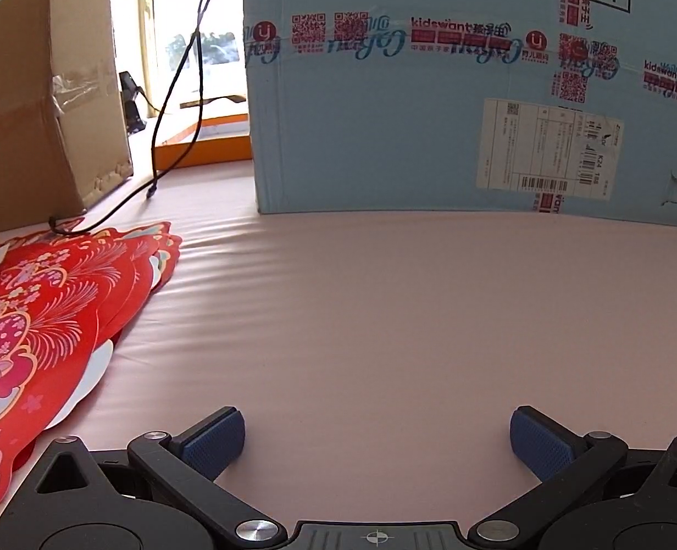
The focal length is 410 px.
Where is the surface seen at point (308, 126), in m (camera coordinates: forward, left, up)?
(0.301, 0.025, 0.115)

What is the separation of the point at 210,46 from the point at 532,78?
2.699 meters

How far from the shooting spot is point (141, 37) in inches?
73.37

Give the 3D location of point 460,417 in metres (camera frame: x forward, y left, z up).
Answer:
(0.155, -0.050, -0.058)

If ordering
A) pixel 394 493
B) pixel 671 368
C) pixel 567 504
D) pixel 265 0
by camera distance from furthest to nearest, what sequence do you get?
pixel 265 0
pixel 671 368
pixel 394 493
pixel 567 504

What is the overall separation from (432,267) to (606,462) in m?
0.191

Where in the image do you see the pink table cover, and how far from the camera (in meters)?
[432, 317], 0.212 meters

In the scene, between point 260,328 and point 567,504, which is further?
point 260,328

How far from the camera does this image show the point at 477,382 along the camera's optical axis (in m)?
0.171

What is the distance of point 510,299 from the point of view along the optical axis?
22.2cm

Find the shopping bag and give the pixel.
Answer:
[21,333]

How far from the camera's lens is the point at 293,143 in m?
0.308

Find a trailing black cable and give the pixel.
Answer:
(120, 201)

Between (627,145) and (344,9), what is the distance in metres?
0.262

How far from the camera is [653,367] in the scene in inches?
6.45

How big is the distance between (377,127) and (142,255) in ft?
0.667

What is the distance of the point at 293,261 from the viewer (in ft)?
0.890

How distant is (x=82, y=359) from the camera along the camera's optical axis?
0.619ft

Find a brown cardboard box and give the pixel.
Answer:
(21, 114)

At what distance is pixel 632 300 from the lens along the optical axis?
214 millimetres

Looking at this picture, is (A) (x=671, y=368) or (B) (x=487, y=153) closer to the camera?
(A) (x=671, y=368)
